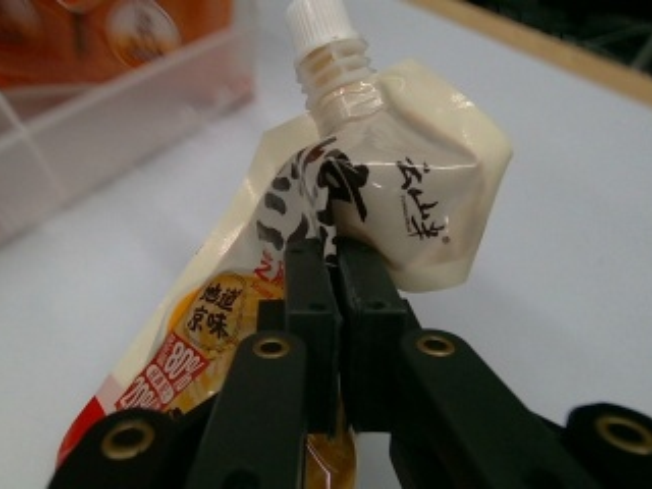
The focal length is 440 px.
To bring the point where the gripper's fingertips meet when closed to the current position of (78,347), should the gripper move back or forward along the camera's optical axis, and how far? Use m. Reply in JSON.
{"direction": "forward", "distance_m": 0.054}

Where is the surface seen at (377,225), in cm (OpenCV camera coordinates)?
(1.1, -0.4, 9.8)

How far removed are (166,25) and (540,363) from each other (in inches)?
9.14

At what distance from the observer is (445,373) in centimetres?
6.4

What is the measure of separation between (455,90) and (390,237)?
4.1 cm

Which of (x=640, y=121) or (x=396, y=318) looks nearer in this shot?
(x=396, y=318)

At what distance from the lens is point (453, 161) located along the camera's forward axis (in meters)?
0.097

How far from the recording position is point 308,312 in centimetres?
7.5

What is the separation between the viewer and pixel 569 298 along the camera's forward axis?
0.199m

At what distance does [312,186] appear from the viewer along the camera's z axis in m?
0.101

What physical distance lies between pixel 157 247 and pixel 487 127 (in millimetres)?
151

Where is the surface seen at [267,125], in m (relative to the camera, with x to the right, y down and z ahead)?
(-0.034, -0.069, 0.254)

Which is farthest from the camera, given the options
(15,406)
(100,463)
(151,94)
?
(151,94)

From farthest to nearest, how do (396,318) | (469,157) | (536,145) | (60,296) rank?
(536,145) → (60,296) → (469,157) → (396,318)

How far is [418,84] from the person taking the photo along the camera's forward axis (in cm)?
11.3

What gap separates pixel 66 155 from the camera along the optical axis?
0.184 meters

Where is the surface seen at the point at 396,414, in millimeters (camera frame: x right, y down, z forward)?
(12, 28, 75)

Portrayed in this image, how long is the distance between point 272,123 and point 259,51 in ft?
0.250

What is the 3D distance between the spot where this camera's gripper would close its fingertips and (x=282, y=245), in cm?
1.4

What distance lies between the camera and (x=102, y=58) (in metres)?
0.223

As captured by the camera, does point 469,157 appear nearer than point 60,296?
Yes

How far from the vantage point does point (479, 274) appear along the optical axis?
0.666 feet

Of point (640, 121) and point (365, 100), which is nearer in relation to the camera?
point (365, 100)

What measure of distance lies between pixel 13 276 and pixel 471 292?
200mm

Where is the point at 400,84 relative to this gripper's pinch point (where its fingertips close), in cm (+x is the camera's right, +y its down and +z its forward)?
(1.9, -4.7, 0.1)

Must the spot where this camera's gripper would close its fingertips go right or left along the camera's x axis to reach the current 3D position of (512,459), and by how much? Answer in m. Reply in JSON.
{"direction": "right", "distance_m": 0.021}

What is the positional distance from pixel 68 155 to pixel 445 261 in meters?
0.168
